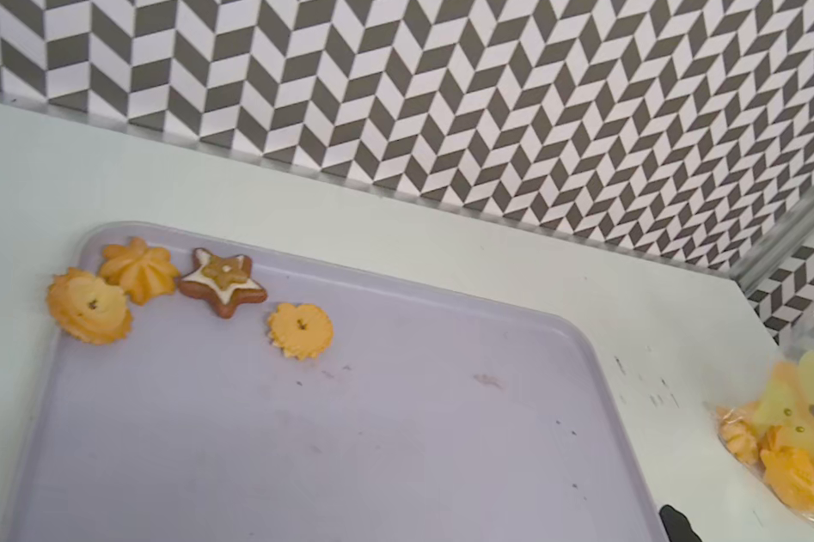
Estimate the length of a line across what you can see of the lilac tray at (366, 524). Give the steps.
True span ≈ 41.8 cm
Edges: (17, 489), (620, 424)
Span in the image = √((620 - 17)² + (489 - 424)²) = 606 px
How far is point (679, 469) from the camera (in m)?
0.505
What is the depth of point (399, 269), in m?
0.496
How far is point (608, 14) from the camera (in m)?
0.488
